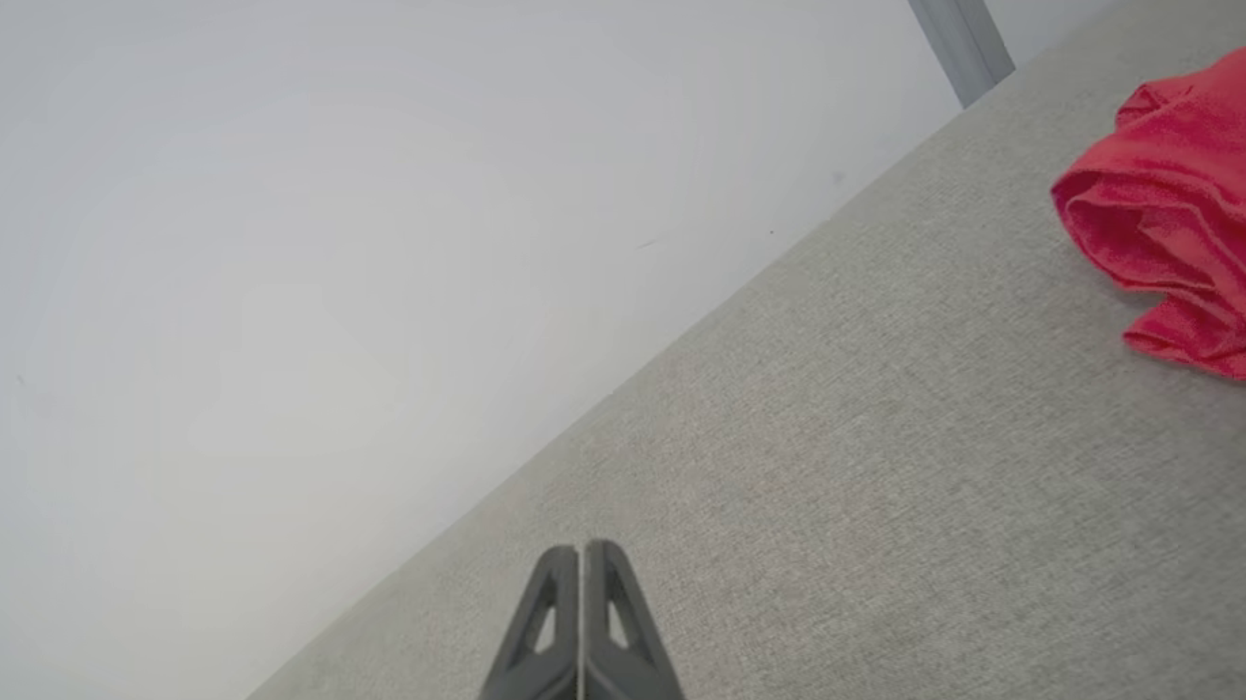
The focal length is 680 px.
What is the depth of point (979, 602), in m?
0.18
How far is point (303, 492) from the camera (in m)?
0.63
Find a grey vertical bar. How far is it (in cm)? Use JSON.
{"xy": [940, 11], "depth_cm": 49.9}
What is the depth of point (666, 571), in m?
0.27
